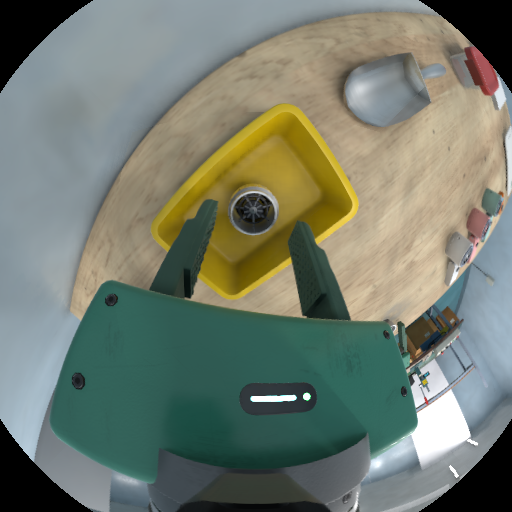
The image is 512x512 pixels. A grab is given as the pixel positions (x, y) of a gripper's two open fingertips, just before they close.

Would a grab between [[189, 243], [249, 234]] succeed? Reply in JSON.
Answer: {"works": false, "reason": "finger_hits_object"}

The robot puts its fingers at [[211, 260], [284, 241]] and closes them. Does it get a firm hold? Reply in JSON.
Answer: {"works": false, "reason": "misses"}

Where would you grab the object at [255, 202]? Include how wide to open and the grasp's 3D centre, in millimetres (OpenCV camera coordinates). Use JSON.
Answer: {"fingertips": [[218, 209], [285, 199]], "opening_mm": 68, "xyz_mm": [-4, -52, 178]}

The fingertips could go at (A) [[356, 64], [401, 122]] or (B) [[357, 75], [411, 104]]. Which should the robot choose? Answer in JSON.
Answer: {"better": "A", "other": "too_narrow"}

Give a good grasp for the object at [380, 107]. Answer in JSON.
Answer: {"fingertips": [[361, 61], [399, 124]]}

